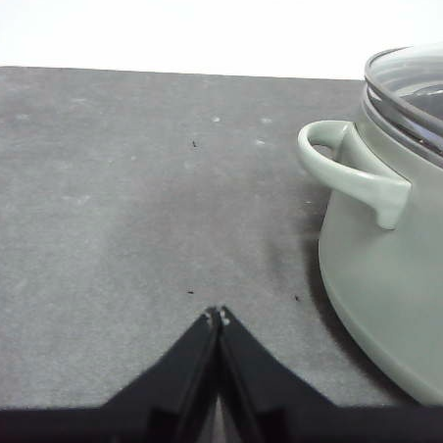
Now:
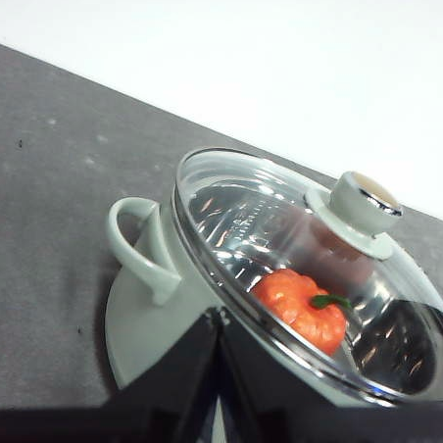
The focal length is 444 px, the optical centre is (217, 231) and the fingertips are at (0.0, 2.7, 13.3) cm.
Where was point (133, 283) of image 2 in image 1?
[345, 215]
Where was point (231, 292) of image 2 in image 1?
out of view
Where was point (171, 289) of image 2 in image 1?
[400, 201]
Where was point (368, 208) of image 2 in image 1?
out of view
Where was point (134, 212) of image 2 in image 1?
[326, 138]
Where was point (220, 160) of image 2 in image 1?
[413, 62]
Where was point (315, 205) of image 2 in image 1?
out of view
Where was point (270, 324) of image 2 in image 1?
out of view
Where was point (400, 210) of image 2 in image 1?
out of view
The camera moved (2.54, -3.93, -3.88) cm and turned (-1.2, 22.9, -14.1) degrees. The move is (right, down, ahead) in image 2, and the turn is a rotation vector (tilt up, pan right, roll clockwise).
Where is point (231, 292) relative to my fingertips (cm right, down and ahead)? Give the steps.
In image 1: out of view, so can't triangulate
Depth by eye ≈ 23.0 cm
Right of the camera = (x − centre x) × depth ÷ focal length = (231 − 217) × 23.0 ÷ 444 = 0.7 cm
Down from the camera = (y − centre y) × depth ÷ focal length = (292 − 231) × 23.0 ÷ 444 = 3.2 cm
From the fingertips = (right, down, depth) − fingertips = (0.7, 3.2, 23.0) − (0.0, 2.7, 13.3) = (0.7, 0.5, 9.7) cm
Between the fingers? no
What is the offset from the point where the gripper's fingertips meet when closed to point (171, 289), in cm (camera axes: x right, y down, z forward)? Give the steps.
In image 1: (400, 201)
Lens distortion: small
Without the rotation = (400, 201) rotated by (1.2, -22.9, 14.1) degrees = (218, 215)
Disparity in y = 215 − 289 = -74 px
Pixels from centre = 215 − 231 = -16 px
Depth = (focal length × move down − pixels from centre × move ahead) ÷ disparity = (444 × (-3.93) − (-16) × (-3.88)) ÷ (-74) = (-1744.92 − 62.08) ÷ (-74) = -1807 ÷ (-74) = 24.4 cm
Right of the camera = (x − centre x) × depth ÷ focal length = (171 − 217) × 24.4 ÷ 444 = -2.5 cm
Down from the camera = (y − centre y) × depth ÷ focal length = (289 − 231) × 24.4 ÷ 444 = 3.2 cm
From the fingertips = (right, down, depth) − fingertips = (-2.5, 3.2, 24.4) − (0.0, 2.7, 13.3) = (-2.5, 0.5, 11.1) cm
Between the fingers? no
